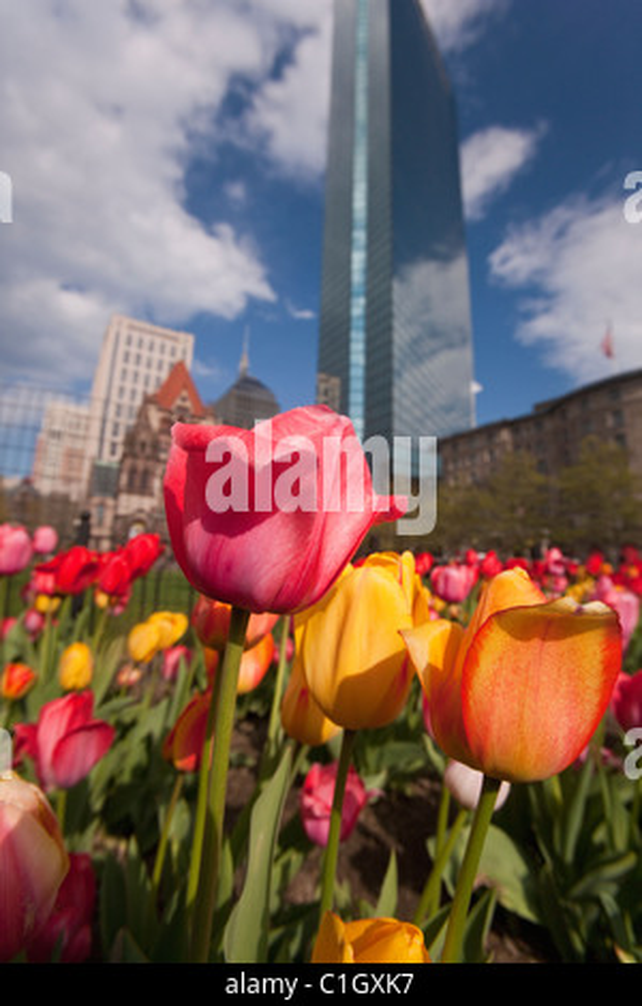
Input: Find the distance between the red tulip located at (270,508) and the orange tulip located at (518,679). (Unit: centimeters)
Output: The actual distance between the red tulip located at (270,508) and the orange tulip located at (518,679) is close to 10 centimeters.
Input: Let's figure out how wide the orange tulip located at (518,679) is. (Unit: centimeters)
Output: A gripper closing on the orange tulip located at (518,679) needs an opening of about 7 centimeters.
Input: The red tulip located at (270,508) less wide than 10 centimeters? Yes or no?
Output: Yes.
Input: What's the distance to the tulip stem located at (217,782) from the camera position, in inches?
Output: In this image, the depth of the tulip stem located at (217,782) is roughly 8 inches.
